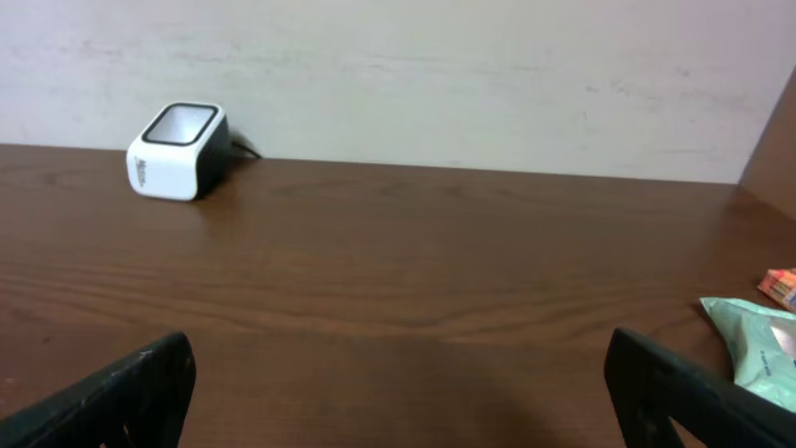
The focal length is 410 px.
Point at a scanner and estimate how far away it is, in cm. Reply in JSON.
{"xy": [178, 153], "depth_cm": 46.1}
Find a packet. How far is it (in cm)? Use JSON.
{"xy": [753, 349], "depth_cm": 29.5}
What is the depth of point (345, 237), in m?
0.44
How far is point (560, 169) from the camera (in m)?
0.63
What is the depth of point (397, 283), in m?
0.38
